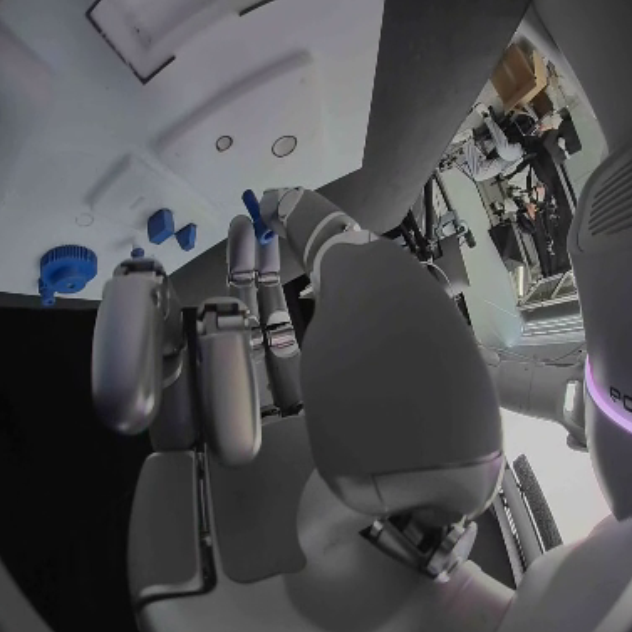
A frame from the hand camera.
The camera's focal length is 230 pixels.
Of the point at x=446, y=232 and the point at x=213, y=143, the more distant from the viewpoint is the point at x=446, y=232.
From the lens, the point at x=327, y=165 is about 220 millimetres away.
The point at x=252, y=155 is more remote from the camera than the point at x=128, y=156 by 53 millimetres.
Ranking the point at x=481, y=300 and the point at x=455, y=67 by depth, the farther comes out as the point at x=481, y=300.
